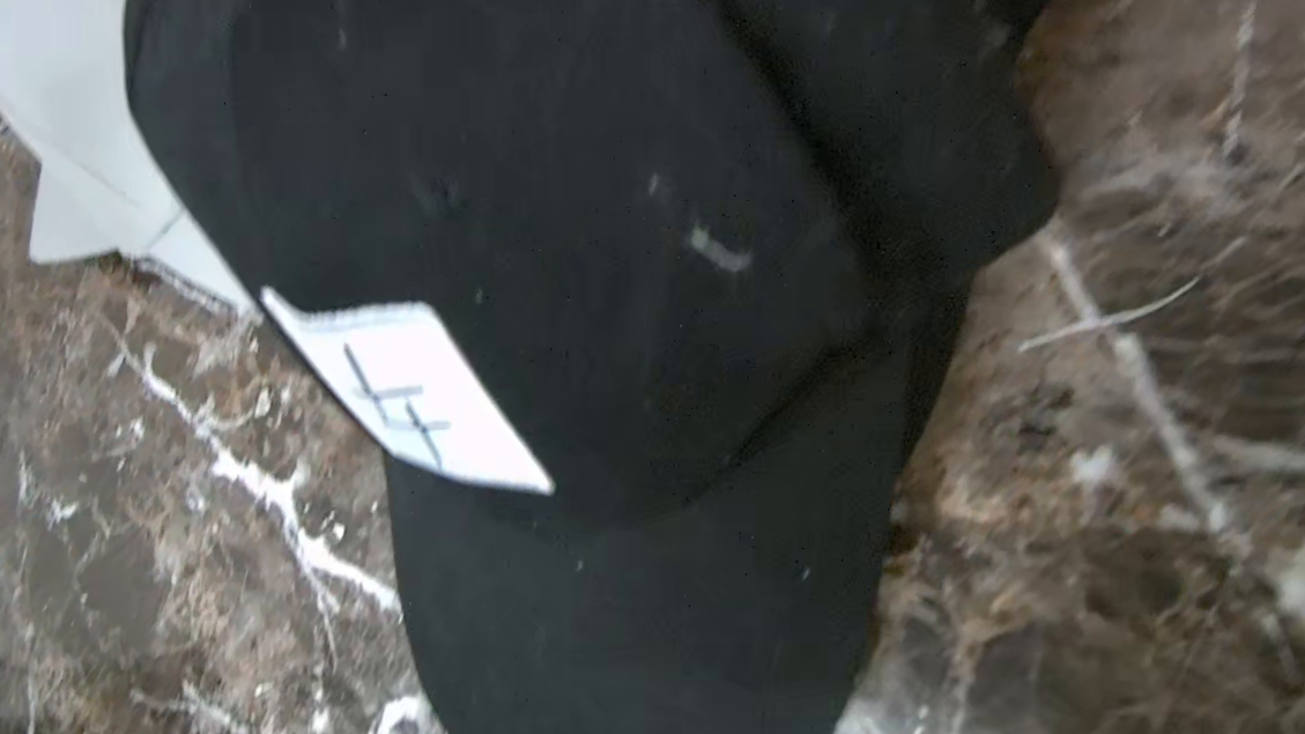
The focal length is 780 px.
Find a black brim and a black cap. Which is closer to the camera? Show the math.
Black brim: pixel (637, 664), depth ≈ 19.1 cm
Black cap: pixel (568, 57), depth ≈ 11.0 cm
Compare the depths: 11.0 < 19.1
Closer to the camera: black cap
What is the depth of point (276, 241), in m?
0.133
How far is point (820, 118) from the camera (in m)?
0.119
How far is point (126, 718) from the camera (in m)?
0.323
